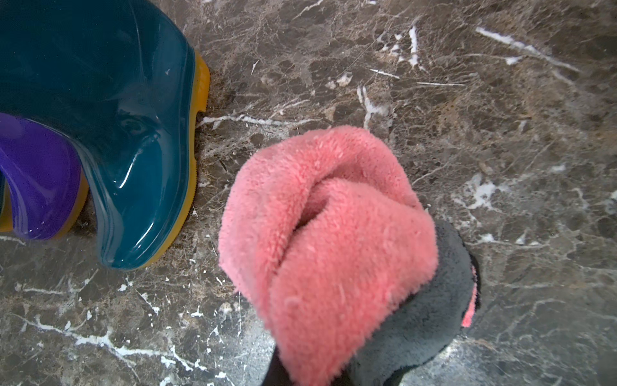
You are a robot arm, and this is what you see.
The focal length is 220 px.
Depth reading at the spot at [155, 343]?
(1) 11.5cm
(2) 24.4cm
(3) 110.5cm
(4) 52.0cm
(2)
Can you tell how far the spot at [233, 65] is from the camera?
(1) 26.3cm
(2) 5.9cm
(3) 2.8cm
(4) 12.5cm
(1)
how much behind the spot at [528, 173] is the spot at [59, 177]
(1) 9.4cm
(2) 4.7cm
(1)
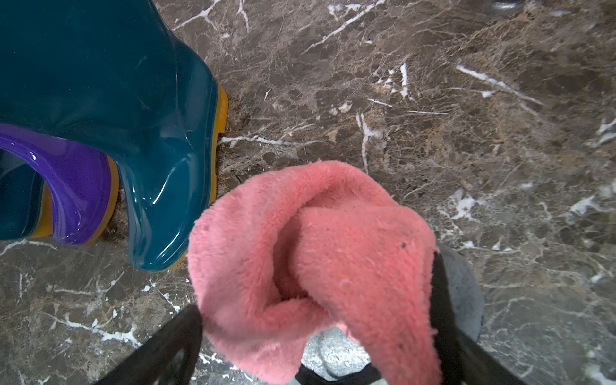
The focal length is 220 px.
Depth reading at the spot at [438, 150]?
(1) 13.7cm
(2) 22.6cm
(2)
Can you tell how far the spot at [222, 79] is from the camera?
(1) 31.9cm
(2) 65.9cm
(1)
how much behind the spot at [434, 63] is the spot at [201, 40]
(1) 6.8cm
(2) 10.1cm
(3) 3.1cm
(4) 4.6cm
(2)
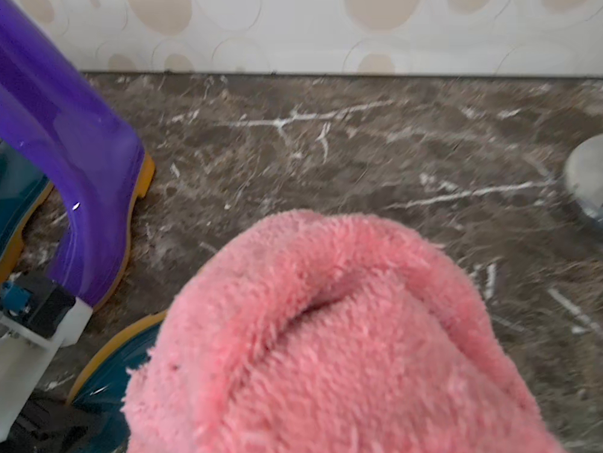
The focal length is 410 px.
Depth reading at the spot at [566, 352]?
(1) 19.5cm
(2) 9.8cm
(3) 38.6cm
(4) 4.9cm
(3)
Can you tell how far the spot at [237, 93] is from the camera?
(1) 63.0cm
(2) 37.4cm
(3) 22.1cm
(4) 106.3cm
(1)
